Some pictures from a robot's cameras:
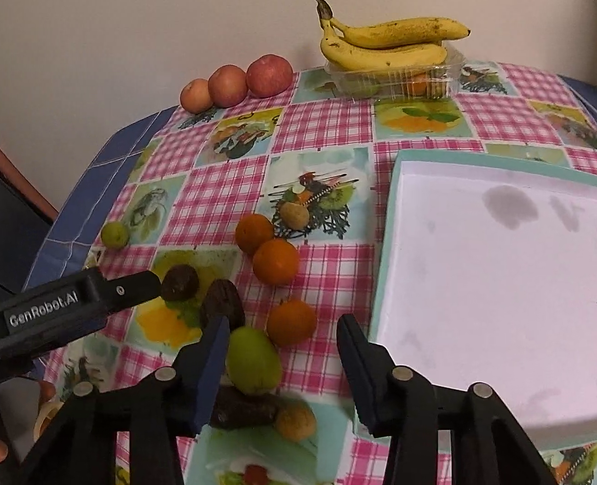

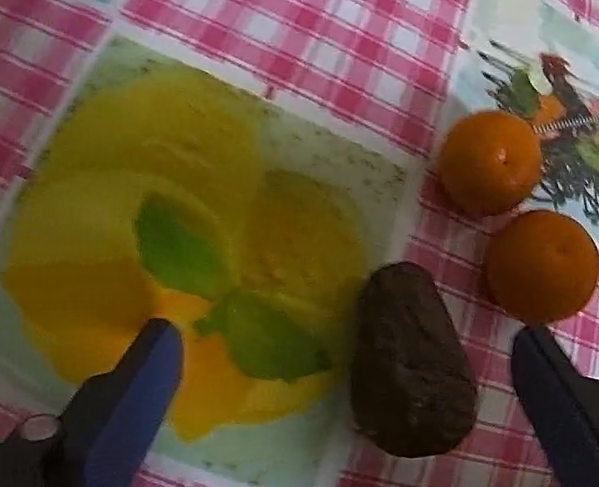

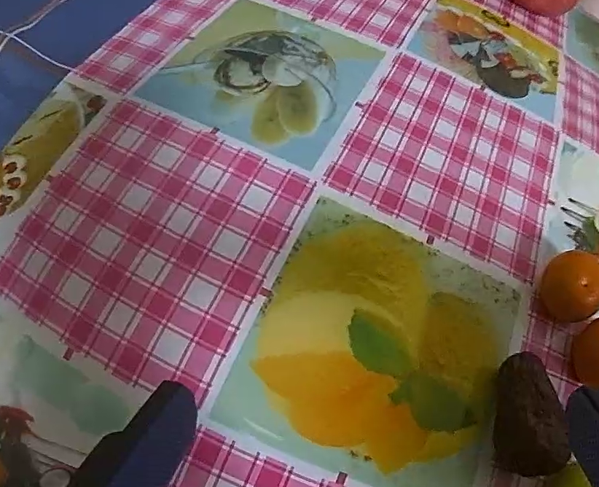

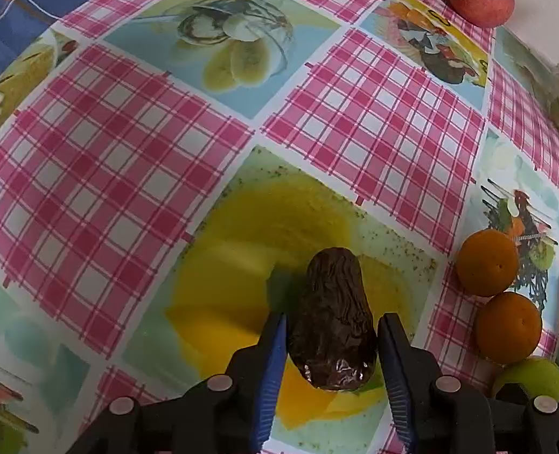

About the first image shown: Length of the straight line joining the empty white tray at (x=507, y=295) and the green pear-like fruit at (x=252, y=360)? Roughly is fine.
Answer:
Measured in 3D, the distance from the empty white tray at (x=507, y=295) to the green pear-like fruit at (x=252, y=360) is 191 mm.
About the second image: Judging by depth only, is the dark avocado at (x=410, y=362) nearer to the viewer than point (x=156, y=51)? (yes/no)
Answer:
Yes
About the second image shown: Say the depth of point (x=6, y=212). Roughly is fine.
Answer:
The depth of point (x=6, y=212) is 133 mm.
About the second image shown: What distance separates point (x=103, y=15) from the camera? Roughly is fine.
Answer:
Point (x=103, y=15) is at a depth of 154 mm.
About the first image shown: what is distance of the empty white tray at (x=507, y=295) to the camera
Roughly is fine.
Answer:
The z-distance from the camera to the empty white tray at (x=507, y=295) is 167 mm.
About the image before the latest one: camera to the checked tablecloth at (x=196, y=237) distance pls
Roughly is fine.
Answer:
In camera coordinates, the checked tablecloth at (x=196, y=237) has a depth of 198 mm.
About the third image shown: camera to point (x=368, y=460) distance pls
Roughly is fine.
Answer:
Point (x=368, y=460) is at a depth of 162 mm.
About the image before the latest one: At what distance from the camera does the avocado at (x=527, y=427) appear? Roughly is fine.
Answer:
The depth of the avocado at (x=527, y=427) is 148 mm.
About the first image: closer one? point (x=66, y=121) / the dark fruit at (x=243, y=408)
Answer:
Out of point (x=66, y=121) and the dark fruit at (x=243, y=408), closest to the camera is the dark fruit at (x=243, y=408).
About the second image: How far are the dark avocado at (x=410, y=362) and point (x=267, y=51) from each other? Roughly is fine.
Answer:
The segment joining the dark avocado at (x=410, y=362) and point (x=267, y=51) has a length of 113 mm.
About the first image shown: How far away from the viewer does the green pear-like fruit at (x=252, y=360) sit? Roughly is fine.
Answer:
The distance between the lens and the green pear-like fruit at (x=252, y=360) is 173 mm.
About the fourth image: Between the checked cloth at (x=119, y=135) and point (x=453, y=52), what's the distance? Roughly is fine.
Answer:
The checked cloth at (x=119, y=135) and point (x=453, y=52) sit about 260 mm from each other.
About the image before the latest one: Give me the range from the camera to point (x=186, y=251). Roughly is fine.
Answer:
Looking through the camera, point (x=186, y=251) is about 195 mm away.
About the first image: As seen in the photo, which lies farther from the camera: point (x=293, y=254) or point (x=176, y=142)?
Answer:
Out of point (x=293, y=254) and point (x=176, y=142), the one further from the camera is point (x=176, y=142).
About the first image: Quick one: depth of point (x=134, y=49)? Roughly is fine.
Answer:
Point (x=134, y=49) appears at a camera distance of 435 mm.
